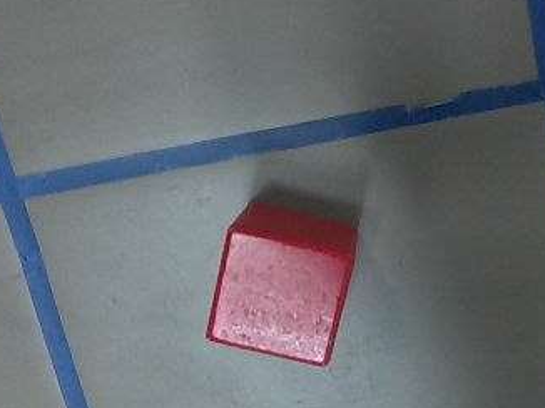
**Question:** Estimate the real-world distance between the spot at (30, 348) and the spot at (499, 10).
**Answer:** 25.2 centimetres

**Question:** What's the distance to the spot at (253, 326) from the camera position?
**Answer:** 30.1 centimetres

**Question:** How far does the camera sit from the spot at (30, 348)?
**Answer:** 36.5 centimetres

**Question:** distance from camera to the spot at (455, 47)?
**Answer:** 31.6 centimetres

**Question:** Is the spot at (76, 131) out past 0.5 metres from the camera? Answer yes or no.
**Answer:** no

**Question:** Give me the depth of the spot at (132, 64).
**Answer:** 33.3 centimetres

